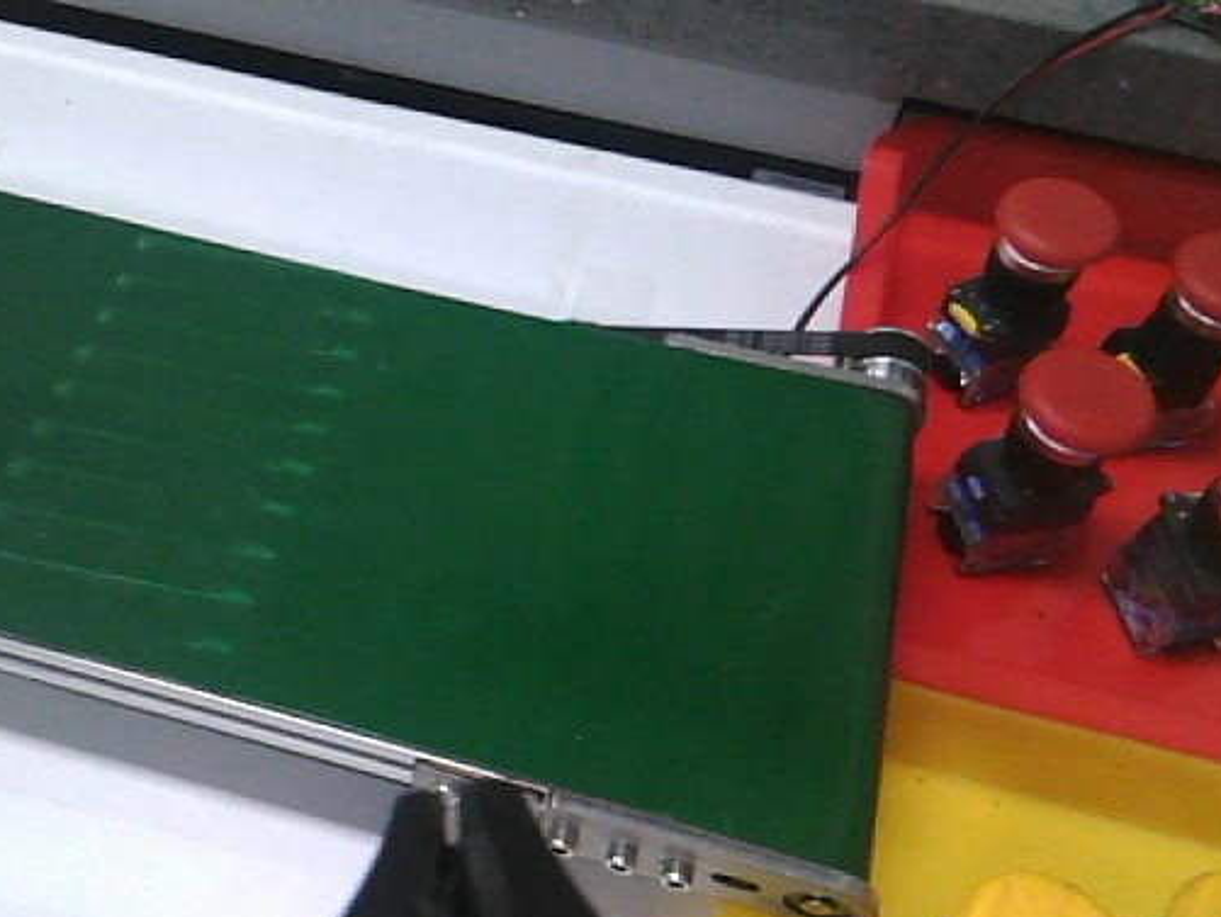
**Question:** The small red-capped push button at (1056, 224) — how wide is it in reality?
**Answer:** I'd say 0.04 m.

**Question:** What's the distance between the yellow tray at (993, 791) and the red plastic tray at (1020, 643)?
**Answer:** Around 0.05 m, point to point.

